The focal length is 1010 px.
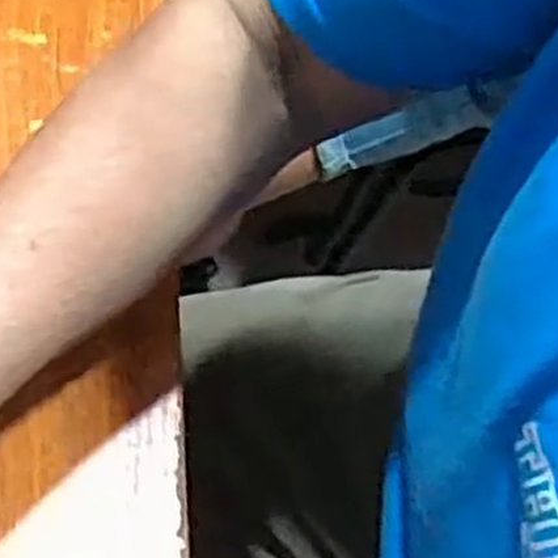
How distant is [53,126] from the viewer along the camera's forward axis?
33.7 centimetres

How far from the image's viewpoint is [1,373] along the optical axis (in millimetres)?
321

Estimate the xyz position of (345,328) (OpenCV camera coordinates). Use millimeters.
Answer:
(36, 26, 586)

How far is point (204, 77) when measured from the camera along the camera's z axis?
33.8 cm

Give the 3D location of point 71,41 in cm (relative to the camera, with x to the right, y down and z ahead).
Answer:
(-10.5, -12.0, 49.5)

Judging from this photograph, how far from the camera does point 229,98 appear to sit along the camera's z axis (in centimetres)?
34.1

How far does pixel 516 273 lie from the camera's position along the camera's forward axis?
0.30 metres

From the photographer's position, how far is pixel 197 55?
0.34 metres

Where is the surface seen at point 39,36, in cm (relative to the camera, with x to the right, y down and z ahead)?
(-12.1, -12.3, 49.6)

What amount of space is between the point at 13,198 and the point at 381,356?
29.9 centimetres

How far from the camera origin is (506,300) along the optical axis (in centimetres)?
31.0

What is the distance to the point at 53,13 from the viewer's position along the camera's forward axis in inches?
19.91

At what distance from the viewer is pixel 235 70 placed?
339 millimetres
